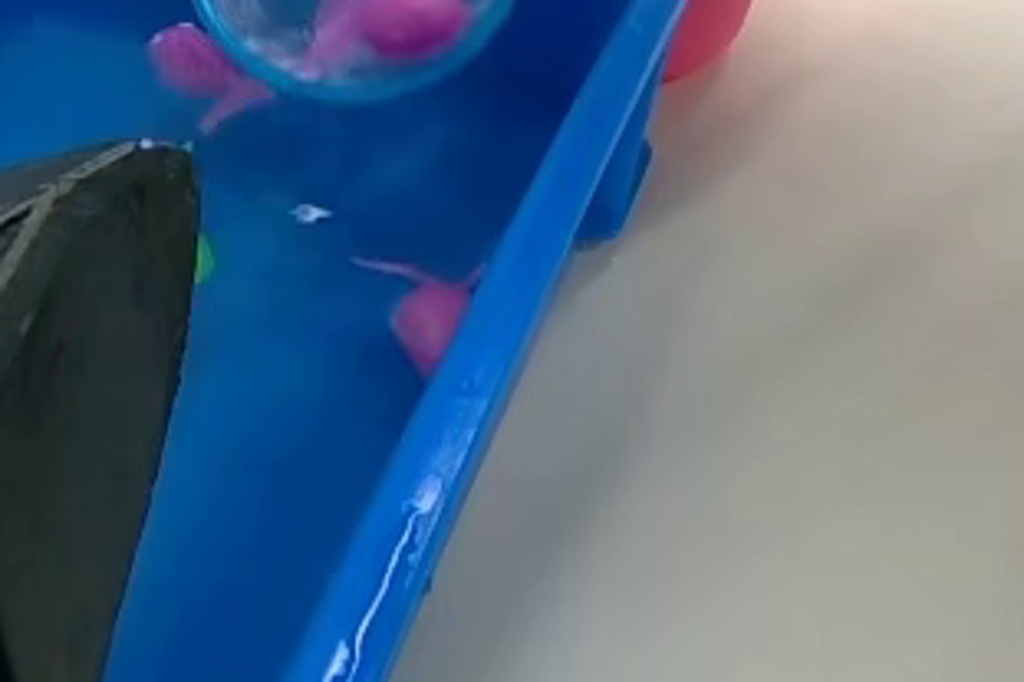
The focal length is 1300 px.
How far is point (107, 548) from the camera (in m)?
0.08
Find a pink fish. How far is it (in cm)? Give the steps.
Pixel: (182, 57)
Endpoints: (169, 27), (237, 112)
Apparent size = √((237 - 169)² + (112 - 27)²) = 109 px
Real size ≈ 2.5 cm
Distance = focal length × real size / apparent size = 1300 × 2.5 / 109 = 29.8 cm
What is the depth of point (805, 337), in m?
0.29
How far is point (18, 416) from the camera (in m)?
0.06
